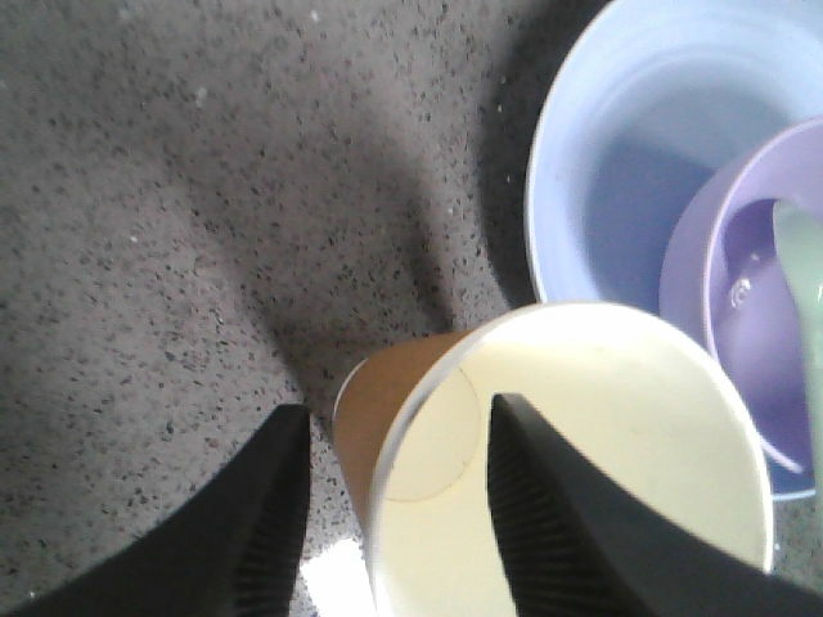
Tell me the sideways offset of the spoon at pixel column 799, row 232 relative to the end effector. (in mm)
right by 179

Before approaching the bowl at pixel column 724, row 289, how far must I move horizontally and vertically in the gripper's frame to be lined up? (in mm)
right by 142, down by 33

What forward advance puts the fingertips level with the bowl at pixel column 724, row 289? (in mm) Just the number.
152

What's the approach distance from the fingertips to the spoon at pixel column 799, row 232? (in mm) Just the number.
168

